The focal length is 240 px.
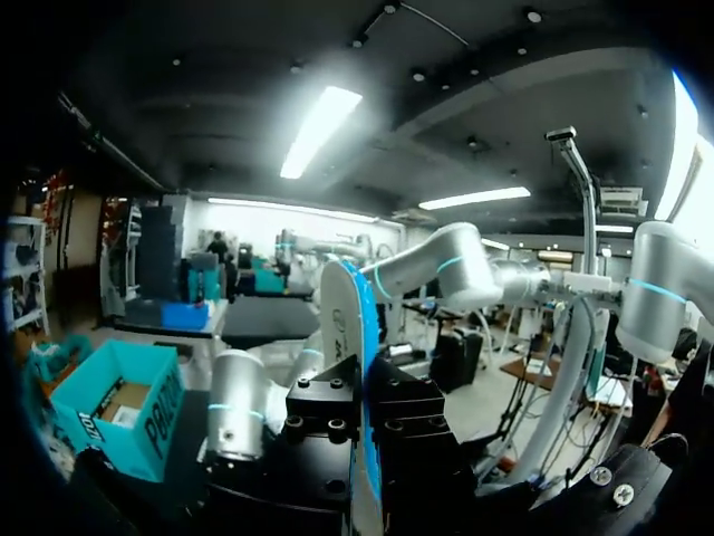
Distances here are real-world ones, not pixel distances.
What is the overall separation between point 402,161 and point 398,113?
1.49 m

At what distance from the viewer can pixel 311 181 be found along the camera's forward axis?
5.14 metres

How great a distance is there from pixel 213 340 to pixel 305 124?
191.8 cm

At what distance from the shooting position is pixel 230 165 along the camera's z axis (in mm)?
4222

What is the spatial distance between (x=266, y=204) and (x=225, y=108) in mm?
3110

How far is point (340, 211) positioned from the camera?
5779 millimetres

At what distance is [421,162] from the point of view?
383.3cm

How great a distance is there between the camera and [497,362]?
8.912 feet

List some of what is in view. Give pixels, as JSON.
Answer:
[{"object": "insole", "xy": [355, 335]}]

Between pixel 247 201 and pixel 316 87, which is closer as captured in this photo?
pixel 316 87

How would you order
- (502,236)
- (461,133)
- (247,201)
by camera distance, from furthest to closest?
(502,236), (247,201), (461,133)

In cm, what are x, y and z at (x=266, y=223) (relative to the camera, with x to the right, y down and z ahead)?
(-234.7, -124.7, 531.3)

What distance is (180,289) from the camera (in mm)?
1428

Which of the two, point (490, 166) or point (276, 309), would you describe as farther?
point (490, 166)

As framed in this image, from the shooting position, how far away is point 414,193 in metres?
5.64

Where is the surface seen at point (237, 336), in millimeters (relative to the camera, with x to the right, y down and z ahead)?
(-704, 343, 1160)

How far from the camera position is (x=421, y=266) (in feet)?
1.69

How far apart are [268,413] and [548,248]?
24.239ft
